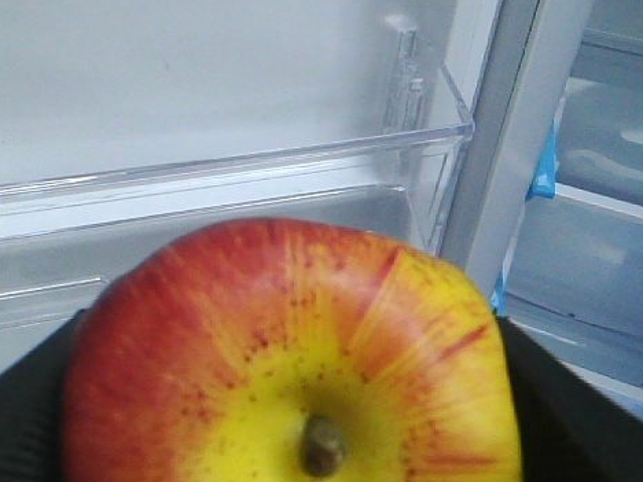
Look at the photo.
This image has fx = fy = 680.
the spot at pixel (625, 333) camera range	119cm.
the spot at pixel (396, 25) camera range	35cm.
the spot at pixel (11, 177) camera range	35cm.
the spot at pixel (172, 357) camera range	9cm.
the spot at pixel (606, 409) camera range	9cm.
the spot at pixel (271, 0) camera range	32cm.
